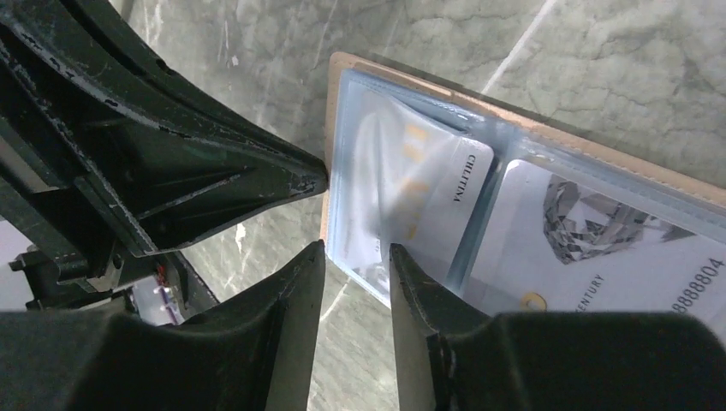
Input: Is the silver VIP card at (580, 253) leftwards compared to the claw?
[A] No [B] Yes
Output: A
